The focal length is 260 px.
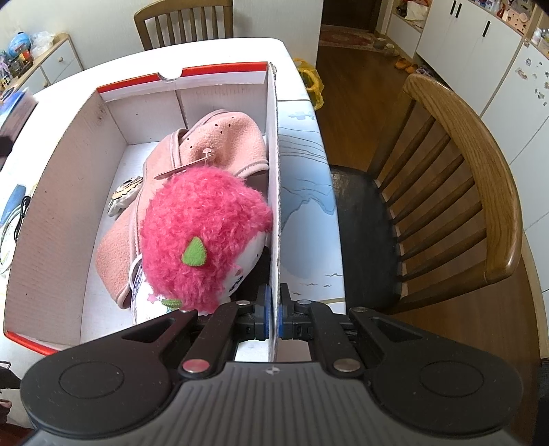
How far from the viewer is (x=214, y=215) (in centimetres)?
13.1

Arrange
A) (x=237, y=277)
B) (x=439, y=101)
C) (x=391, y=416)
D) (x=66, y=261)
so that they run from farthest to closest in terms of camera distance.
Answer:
(x=439, y=101), (x=66, y=261), (x=237, y=277), (x=391, y=416)

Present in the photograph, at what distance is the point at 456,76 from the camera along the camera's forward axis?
1.33 m

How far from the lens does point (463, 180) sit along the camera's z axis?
1144mm

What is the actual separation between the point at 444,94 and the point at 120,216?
0.56m

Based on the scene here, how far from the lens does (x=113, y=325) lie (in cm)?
20.7

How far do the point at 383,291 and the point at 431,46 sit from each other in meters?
2.25

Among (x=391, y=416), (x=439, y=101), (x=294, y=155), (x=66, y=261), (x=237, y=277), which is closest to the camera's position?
(x=391, y=416)

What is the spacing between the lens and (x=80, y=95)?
39.9 cm

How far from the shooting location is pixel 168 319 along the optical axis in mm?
75

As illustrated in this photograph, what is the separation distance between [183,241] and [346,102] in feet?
5.49

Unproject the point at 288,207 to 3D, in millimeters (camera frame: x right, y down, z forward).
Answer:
(17, -22, 268)

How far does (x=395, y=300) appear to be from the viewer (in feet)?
1.75

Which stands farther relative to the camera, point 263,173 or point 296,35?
point 296,35

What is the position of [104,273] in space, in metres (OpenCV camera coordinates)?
(-0.155, 0.043, 0.199)

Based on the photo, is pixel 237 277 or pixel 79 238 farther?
pixel 79 238

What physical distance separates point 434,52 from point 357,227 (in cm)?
208.0

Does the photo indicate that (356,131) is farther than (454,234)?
Yes

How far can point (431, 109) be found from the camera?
41.5 cm

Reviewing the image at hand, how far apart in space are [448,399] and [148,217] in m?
0.16

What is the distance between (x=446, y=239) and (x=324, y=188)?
1.04 meters

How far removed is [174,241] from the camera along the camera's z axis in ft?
0.41

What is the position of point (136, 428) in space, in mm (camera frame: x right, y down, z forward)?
(-25, 37, 31)
